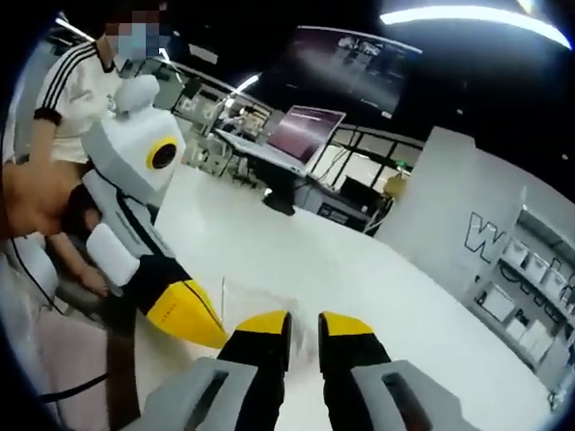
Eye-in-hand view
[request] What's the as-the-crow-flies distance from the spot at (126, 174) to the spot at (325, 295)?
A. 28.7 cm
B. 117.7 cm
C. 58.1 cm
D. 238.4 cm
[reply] A. 28.7 cm
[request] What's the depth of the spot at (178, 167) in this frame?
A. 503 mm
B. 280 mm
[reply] A. 503 mm
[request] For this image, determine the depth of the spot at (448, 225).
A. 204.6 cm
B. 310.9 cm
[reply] A. 204.6 cm
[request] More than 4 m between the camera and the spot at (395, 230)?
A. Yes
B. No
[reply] B. No
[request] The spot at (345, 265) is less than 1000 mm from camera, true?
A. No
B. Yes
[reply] B. Yes
